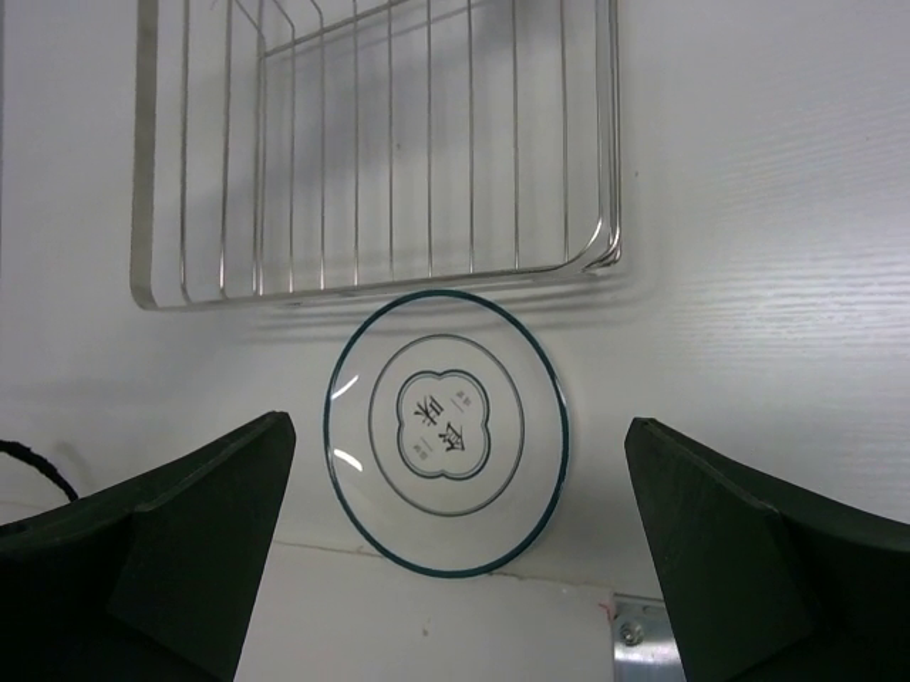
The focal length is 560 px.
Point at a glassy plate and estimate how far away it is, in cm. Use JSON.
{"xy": [447, 419], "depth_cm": 35.9}
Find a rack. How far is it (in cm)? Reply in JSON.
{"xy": [343, 148], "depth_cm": 41.6}
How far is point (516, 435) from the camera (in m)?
0.336
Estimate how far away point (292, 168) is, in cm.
44.0
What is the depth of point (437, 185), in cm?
37.4
